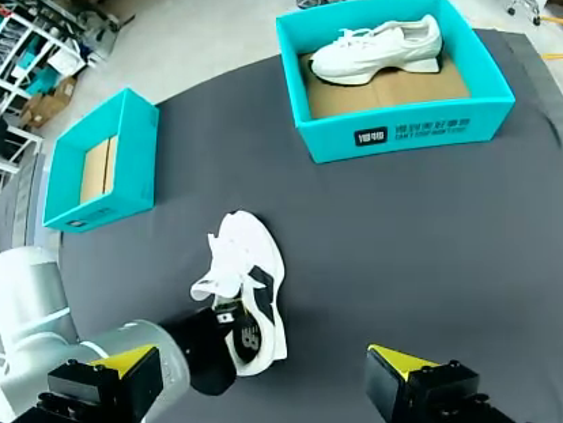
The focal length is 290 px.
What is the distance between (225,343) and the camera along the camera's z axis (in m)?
0.322

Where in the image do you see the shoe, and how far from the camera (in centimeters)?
(240, 267), 47.4 centimeters

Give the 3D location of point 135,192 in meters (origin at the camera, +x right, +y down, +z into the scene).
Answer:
(-0.333, -0.051, 0.595)

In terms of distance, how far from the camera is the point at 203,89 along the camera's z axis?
69.5cm

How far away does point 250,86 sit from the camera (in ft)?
2.110

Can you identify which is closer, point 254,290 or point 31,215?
point 254,290

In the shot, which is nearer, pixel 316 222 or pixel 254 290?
pixel 254 290

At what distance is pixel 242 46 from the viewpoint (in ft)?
5.842

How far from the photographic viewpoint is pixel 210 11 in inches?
81.24

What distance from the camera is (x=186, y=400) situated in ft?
1.669

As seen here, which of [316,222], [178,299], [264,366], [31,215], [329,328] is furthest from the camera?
[31,215]

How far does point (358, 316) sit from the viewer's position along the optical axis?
0.455 meters

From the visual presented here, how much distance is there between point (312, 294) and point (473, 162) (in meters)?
0.399

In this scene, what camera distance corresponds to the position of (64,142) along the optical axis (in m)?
0.727

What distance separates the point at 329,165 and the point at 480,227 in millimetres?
307

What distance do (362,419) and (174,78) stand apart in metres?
2.293

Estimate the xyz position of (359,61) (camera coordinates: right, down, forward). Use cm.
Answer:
(15.5, -29.7, 49.5)

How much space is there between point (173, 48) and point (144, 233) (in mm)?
2144
